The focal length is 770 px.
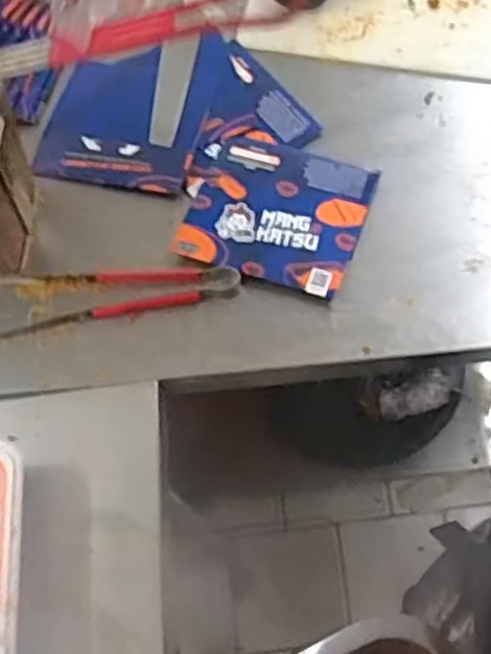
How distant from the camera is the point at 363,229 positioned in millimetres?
755

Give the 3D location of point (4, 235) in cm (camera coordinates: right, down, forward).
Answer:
(-23.6, -9.4, 78.8)

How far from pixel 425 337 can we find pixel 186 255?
24.7 cm

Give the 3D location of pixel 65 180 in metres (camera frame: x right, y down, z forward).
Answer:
(-0.181, -0.153, 0.803)

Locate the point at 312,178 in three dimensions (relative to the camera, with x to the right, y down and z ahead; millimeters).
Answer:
(71, -156, 788)

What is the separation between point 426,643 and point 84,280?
1.656 feet

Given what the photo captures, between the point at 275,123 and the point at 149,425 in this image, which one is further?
the point at 275,123

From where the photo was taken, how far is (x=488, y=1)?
866 mm

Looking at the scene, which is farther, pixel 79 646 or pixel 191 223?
pixel 191 223

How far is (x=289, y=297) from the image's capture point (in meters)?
0.73

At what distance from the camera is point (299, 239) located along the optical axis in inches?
29.69

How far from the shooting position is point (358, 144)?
812 millimetres

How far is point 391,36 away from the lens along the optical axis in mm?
857

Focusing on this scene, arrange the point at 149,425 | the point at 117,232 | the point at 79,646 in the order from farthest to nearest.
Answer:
1. the point at 117,232
2. the point at 149,425
3. the point at 79,646

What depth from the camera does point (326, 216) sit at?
76.3cm

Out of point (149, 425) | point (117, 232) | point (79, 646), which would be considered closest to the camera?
point (79, 646)

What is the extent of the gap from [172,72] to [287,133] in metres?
0.14

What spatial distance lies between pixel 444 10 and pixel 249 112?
0.27 metres

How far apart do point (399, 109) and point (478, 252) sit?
0.638 ft

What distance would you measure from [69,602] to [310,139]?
0.50 metres

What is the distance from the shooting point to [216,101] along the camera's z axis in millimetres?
831

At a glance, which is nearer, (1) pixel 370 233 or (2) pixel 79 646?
(2) pixel 79 646

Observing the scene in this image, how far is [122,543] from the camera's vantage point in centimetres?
66.4
